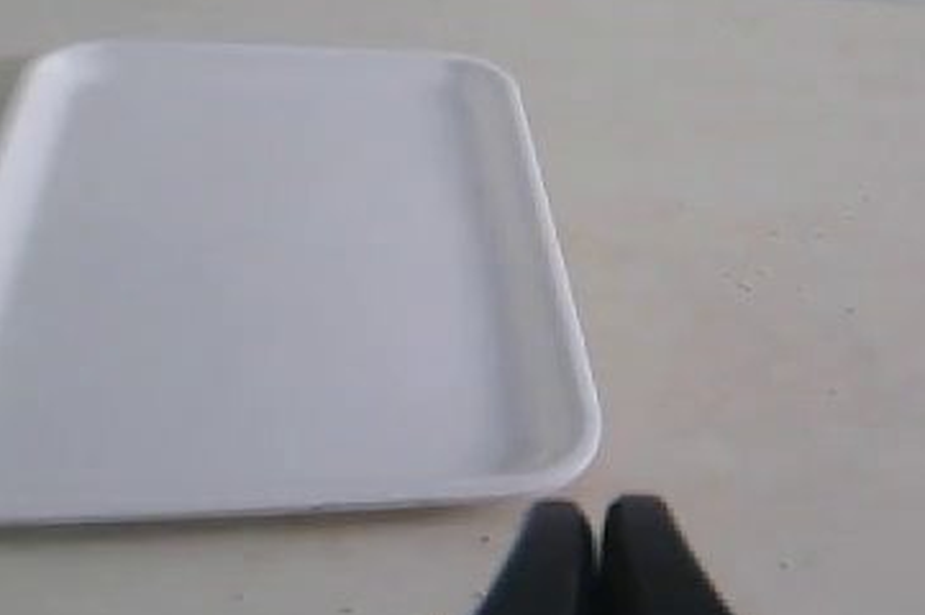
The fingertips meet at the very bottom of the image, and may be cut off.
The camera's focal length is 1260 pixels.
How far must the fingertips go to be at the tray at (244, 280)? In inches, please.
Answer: 13.5 inches
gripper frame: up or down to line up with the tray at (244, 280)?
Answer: down
